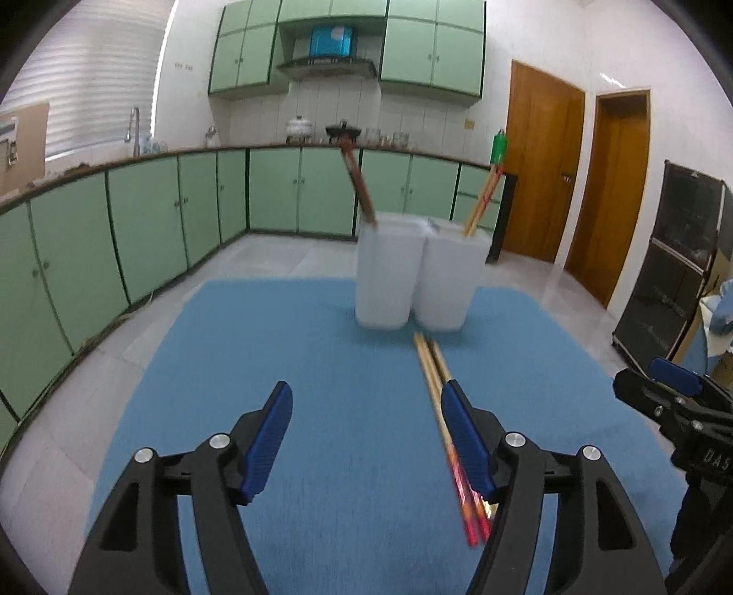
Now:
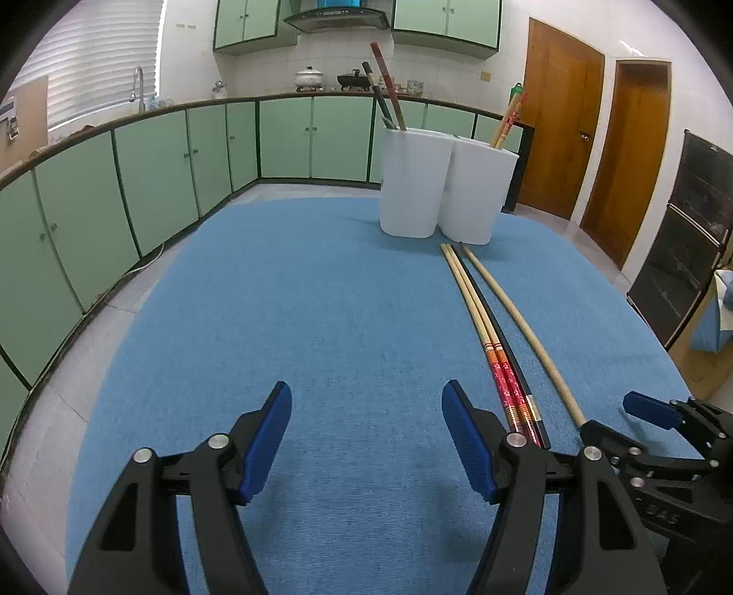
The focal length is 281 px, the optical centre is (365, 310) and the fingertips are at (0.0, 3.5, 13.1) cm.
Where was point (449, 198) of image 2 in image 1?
[422, 289]
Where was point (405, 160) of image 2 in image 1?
[379, 256]
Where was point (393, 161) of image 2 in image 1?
[367, 255]
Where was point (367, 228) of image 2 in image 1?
[342, 315]
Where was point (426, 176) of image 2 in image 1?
[398, 270]
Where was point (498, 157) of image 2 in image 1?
[470, 248]
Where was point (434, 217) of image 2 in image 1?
[408, 307]
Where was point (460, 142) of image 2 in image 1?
[432, 236]
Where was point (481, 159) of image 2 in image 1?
[453, 252]
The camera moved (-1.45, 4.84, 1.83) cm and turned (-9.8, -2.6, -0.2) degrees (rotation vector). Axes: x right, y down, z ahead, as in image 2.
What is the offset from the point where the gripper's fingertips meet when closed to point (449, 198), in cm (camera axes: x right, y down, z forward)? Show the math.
Same point in image 1: (422, 289)
Lens distortion: too large to triangulate
Depth by eye ≈ 28.7 cm
Right of the camera ≈ 9.4 cm
Down from the camera ≈ -12.6 cm
Offset = (right, down, depth) - fingertips = (9.4, -12.6, 28.7) - (0.0, 3.5, 13.1) = (9.4, -16.1, 15.6) cm
Between the fingers? no
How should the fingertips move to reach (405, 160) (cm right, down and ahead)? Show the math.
Same point in image 1: (379, 256)
Lens distortion: too large to triangulate
Depth by eye ≈ 25.1 cm
Right of the camera ≈ 4.0 cm
Down from the camera ≈ -15.1 cm
Offset = (right, down, depth) - fingertips = (4.0, -15.1, 25.1) - (0.0, 3.5, 13.1) = (4.0, -18.6, 12.0) cm
Between the fingers? no
